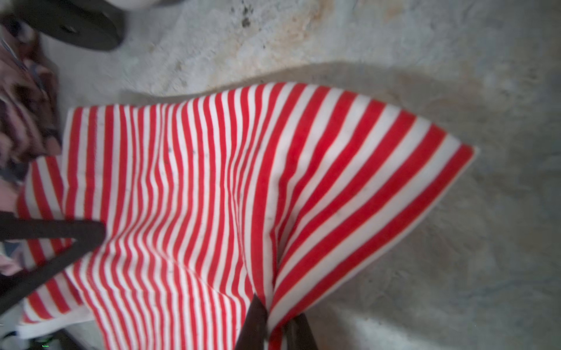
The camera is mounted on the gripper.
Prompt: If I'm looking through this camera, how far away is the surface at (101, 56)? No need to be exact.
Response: 19 cm

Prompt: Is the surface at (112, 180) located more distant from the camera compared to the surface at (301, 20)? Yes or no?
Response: Yes

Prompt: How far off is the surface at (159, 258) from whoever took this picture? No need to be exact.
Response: 15 cm

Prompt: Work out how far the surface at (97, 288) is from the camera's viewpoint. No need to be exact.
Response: 16 cm

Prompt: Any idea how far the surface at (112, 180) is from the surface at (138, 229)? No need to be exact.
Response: 5 cm

